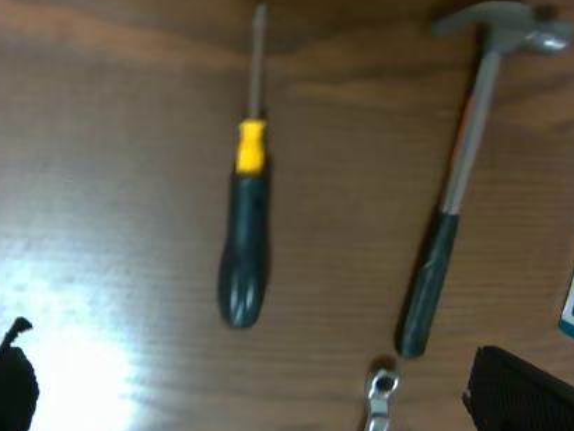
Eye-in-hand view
How distant is the screwdriver from the gripper fingertips? Answer: 117 mm
Sideways adjustment for the small wrench? Answer: 76 mm to the right
Camera distance of the small wrench? Answer: 256 mm
